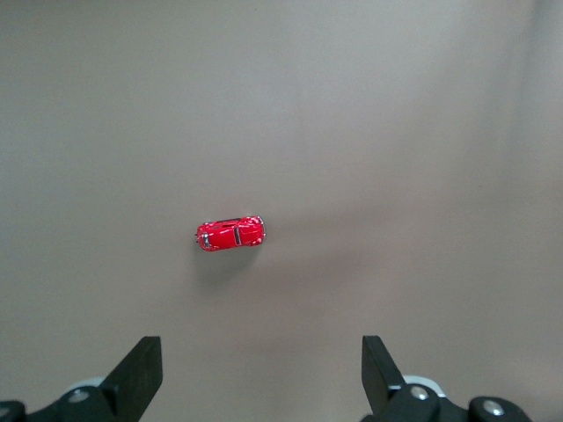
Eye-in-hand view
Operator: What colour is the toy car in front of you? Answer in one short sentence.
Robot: The toy car is red.
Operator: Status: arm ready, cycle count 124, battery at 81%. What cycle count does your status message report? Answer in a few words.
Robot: 124 cycles
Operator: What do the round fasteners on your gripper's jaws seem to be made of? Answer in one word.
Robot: Metal
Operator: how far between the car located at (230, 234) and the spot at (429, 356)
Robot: Approximately 41.8 cm.
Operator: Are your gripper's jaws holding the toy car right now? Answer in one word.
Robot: No
